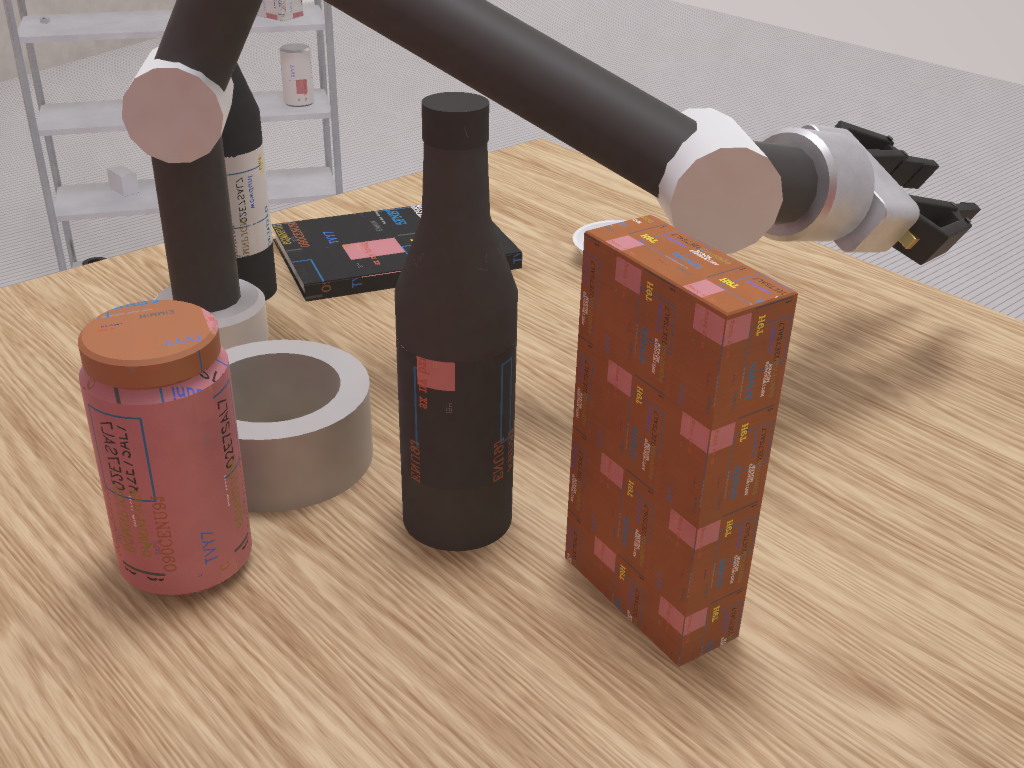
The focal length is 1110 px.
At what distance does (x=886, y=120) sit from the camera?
167.66 inches

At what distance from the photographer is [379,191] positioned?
1.016m

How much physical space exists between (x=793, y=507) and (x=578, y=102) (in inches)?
9.96

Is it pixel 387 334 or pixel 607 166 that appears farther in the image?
pixel 387 334

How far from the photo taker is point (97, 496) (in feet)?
2.024

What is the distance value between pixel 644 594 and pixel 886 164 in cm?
37.0

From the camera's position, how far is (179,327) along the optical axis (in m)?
0.504

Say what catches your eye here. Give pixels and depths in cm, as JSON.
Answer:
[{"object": "jar", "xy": [166, 445], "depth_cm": 49.8}]

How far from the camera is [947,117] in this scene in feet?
14.132

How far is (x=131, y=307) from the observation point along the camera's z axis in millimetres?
519

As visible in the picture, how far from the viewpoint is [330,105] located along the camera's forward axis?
236.6 centimetres

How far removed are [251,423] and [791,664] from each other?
303 millimetres

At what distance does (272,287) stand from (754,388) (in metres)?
0.476

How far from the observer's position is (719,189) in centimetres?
55.4

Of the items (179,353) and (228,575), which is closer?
(179,353)

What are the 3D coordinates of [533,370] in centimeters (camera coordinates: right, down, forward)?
(1.4, -0.9, 74.5)

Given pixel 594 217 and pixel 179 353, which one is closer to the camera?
pixel 179 353

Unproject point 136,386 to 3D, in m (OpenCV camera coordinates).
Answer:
(-0.164, 0.001, 0.482)
